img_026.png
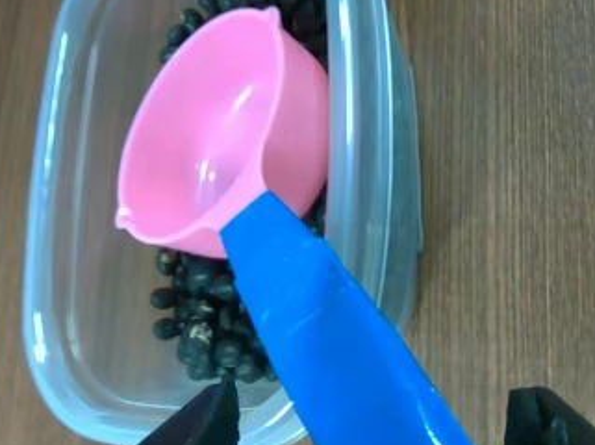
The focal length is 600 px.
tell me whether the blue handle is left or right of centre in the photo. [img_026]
right

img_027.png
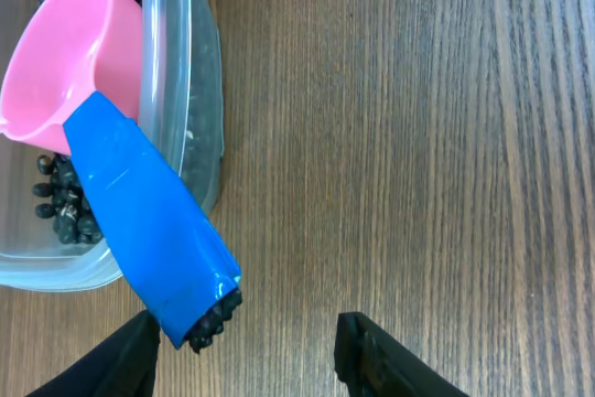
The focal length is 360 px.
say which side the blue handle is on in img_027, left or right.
left

